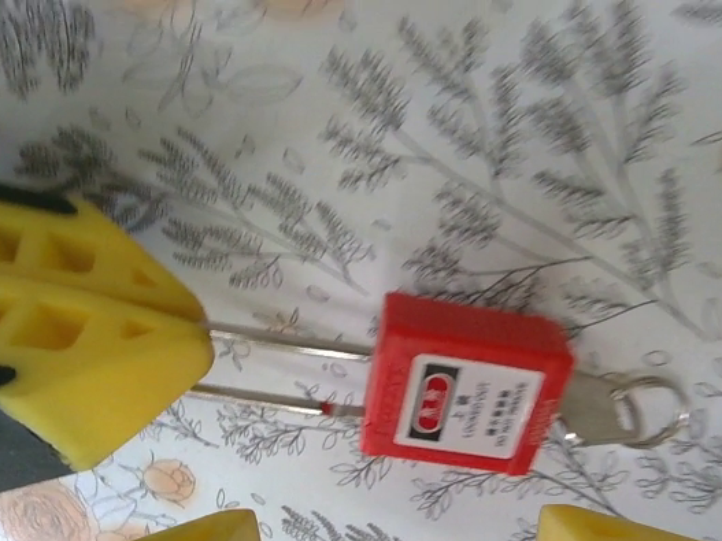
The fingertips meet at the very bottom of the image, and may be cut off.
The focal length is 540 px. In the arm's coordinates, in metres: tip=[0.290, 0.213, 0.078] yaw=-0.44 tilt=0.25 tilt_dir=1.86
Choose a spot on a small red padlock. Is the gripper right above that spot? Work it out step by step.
Small red padlock: pixel (462, 397)
Spot straight below the gripper: (422, 433)
Gap right in the picture ~ 0.009 m
Gap up in the picture ~ 0.010 m
Picture right, in the arm's axes = (cos(yaw), sin(yaw)) = (cos(-0.44), sin(-0.44)) = (0.905, -0.426)
Picture up, in the arm's axes = (-sin(yaw), cos(yaw)) = (0.426, 0.905)
Move = gap right * picture right + gap up * picture up = 0.009 * (0.905, -0.426) + 0.010 * (0.426, 0.905) = (0.012, 0.005) m
Goal = tip + move = (0.290, 0.213) + (0.012, 0.005) = (0.302, 0.218) m
Distance to move = sqrt(0.012**2 + 0.005**2) = 0.013 m
Lined up (within 0.02 m)? 0.013 < 0.02, so yes
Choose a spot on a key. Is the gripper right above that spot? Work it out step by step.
Key: pixel (622, 411)
Spot straight below the gripper: (422, 433)
Gap right in the picture ~ 0.054 m
Gap up in the picture ~ -0.004 m
Picture right, in the arm's axes = (cos(yaw), sin(yaw)) = (cos(-0.44), sin(-0.44)) = (0.905, -0.426)
Picture up, in the arm's axes = (-sin(yaw), cos(yaw)) = (0.426, 0.905)
Move = gap right * picture right + gap up * picture up = 0.054 * (0.905, -0.426) + (-0.004) * (0.426, 0.905) = (0.047, -0.027) m
Goal = tip + move = (0.290, 0.213) + (0.047, -0.027) = (0.337, 0.186) m
Distance to move = sqrt(0.047**2 + (-0.027)**2) = 0.054 m
Lined up (within 0.02 m)? 0.054 >= 0.02, so no
